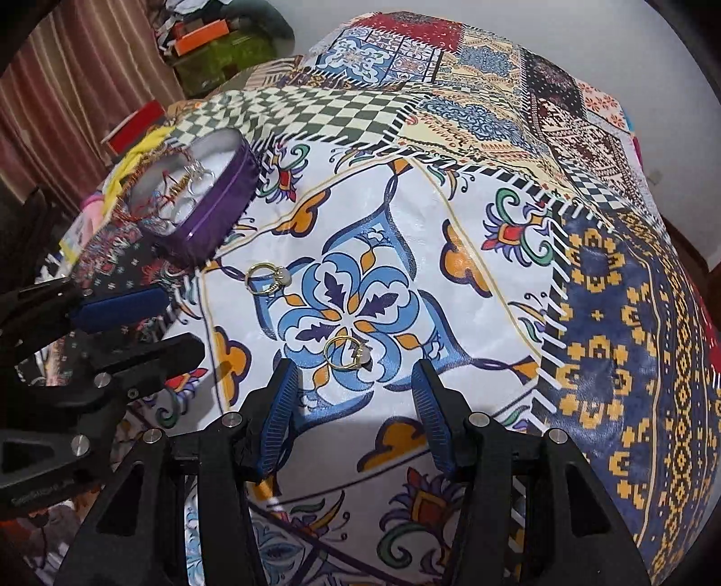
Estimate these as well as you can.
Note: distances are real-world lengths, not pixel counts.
- Q: distance between pixel (260, 161) and pixel (519, 350)?
- Approximately 20.7 cm.
- How far is it from pixel (396, 487) over to pixel (463, 221)?
- Approximately 12.9 cm.
- closer one? pixel (193, 409) / pixel (260, 161)
- Pixel (193, 409).
- How far away from the viewer does pixel (519, 350) sit?
- Approximately 10.9 cm.
